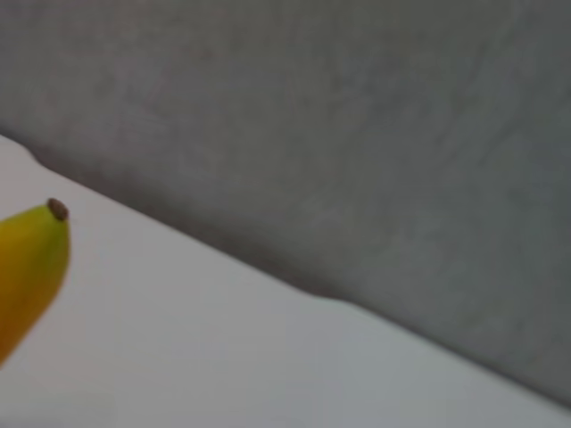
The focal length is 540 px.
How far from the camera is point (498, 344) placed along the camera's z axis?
53.9cm

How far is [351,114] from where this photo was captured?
49.2cm

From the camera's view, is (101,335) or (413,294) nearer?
(101,335)

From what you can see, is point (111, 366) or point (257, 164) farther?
point (257, 164)

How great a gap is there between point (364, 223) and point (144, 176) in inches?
9.24

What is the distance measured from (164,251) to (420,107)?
0.265m

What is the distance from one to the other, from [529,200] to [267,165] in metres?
0.242

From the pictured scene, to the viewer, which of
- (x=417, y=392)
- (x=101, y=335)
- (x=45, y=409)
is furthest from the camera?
(x=417, y=392)

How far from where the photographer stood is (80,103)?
55.8 centimetres

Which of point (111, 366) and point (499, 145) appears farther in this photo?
point (499, 145)

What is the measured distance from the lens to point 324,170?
1.699 ft

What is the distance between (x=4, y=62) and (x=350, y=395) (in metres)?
0.475

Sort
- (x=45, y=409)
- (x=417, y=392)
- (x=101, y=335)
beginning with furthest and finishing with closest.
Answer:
(x=417, y=392), (x=101, y=335), (x=45, y=409)

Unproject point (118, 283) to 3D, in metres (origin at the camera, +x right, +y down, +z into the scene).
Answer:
(-0.136, 0.054, 0.427)

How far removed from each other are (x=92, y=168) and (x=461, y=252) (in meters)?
0.389

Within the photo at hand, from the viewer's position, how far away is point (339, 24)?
0.467m

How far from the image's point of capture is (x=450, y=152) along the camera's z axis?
1.586 feet

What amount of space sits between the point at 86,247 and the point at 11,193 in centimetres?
9.6

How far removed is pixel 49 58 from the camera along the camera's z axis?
548 mm

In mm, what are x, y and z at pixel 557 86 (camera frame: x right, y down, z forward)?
(216, -105, 444)

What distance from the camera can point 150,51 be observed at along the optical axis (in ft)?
1.699

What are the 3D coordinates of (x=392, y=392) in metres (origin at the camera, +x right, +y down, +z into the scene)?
(0.082, 0.146, 0.446)

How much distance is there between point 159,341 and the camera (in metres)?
0.385
